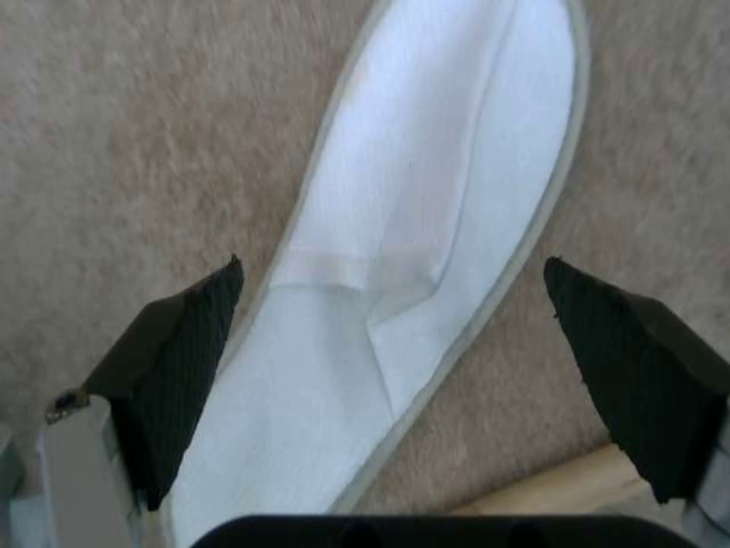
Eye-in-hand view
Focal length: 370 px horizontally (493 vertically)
What's the camera's distance to the slipper at column 426, row 191 (inches)? Leave out the unit.
6.0
dist pixel column 669, row 183 to the slipper at column 426, row 191 (inches)? Leave out the unit.
4.4
How far away does pixel column 645, row 129 sit from the point where this was shot (inches)? Leave out the unit.
6.5
How far away does pixel column 328, row 109 sit from the point where this was shot (inches)? Leave out the unit.
7.2
